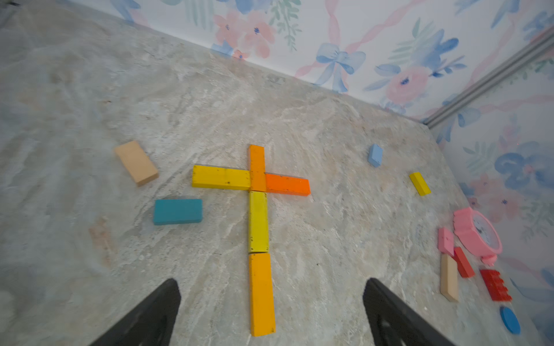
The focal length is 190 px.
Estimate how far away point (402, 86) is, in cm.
62.6
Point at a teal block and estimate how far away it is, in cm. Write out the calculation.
Pixel: (177, 212)
Edge pixels: (177, 199), (178, 223)
Span in pixels = √((178 - 177)² + (223 - 199)²) = 24 px
Actual span ≈ 3.1 cm
Distance from the camera = focal length · actual span / span in pixels = 190 · 3.1 / 24 = 24.5 cm
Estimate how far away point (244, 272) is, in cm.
27.4
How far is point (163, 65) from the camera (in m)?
0.376
